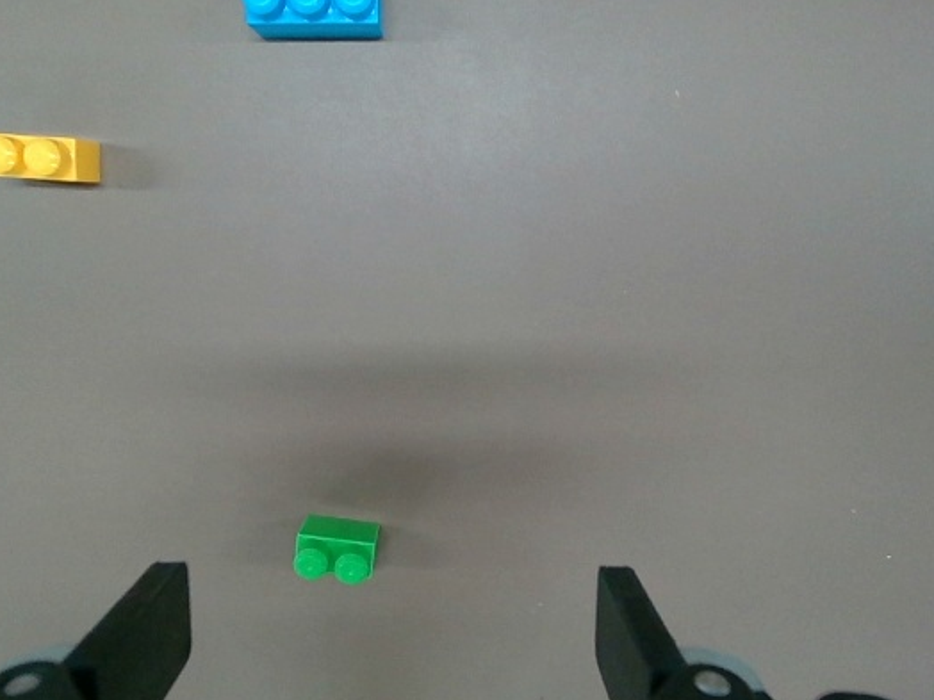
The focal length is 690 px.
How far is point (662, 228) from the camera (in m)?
0.546
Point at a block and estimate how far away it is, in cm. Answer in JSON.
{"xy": [286, 8], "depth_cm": 48.1}
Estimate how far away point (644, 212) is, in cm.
54.4
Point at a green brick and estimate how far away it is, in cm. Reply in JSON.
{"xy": [334, 544], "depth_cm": 54.2}
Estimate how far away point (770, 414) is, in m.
0.569
